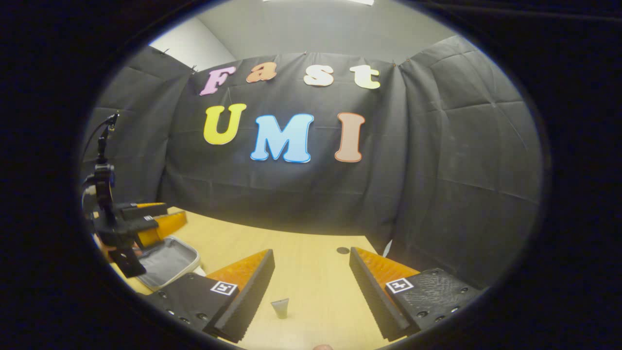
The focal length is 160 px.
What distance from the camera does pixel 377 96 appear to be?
2.509ft

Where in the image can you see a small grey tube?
(280,307)

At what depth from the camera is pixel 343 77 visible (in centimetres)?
76.8

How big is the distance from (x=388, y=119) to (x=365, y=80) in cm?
35.0

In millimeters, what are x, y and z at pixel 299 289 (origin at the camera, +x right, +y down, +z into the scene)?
(-37, 356, 333)

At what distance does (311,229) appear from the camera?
0.83m

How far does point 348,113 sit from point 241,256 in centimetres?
92.1

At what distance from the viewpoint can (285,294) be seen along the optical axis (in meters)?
0.31

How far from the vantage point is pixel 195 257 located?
0.31 metres

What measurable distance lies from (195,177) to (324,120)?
3.038 ft

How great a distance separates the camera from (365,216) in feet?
2.65

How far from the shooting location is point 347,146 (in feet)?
2.58

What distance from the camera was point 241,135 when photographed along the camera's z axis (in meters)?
0.81

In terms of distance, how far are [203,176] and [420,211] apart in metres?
1.26

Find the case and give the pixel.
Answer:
[167, 262]

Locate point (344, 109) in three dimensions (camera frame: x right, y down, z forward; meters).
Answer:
(0.179, -0.453, 0.778)

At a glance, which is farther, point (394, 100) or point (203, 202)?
point (203, 202)

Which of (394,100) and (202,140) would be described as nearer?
(394,100)
